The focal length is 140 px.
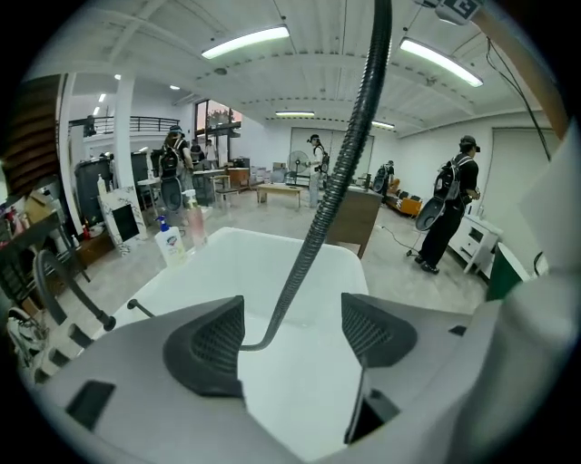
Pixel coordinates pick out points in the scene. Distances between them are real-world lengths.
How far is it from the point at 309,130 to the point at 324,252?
237.10 inches

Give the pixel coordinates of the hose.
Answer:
(340, 173)

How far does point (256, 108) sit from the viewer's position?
3.478 metres

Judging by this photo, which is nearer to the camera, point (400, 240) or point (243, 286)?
point (243, 286)

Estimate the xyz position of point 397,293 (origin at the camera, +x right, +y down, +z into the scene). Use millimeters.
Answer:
(1048, 602, 1077)

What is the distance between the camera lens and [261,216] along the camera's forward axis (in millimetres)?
2556

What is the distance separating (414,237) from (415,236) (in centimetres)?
14.1

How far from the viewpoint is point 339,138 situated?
15.619ft

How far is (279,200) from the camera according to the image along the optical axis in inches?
140.30

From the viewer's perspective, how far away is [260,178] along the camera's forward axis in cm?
548.3

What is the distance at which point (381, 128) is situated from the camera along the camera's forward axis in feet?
13.194

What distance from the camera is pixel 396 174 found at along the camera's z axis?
445.9cm

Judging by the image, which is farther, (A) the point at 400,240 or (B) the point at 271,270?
(A) the point at 400,240

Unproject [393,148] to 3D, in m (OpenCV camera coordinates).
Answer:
(4.140, -3.385, 4.204)

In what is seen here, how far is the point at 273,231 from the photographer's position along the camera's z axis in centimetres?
202.7

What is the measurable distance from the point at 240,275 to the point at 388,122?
5.867 meters

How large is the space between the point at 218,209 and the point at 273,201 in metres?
1.365

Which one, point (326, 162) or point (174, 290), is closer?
point (174, 290)
